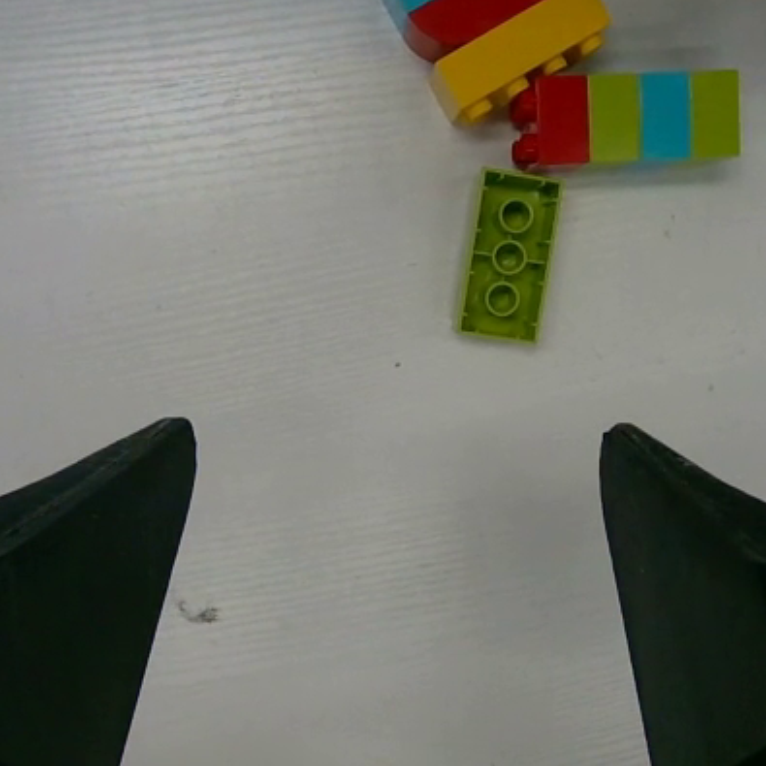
Question: Does the narrow green brick at (712, 88) appear somewhere other than left of the photo's centre?
Answer: yes

Question: Spin the picture a full turn in its own plane. Which side of the narrow green brick at (712, 88) is the yellow brick at (476, 78) on then, left or right?
Answer: left

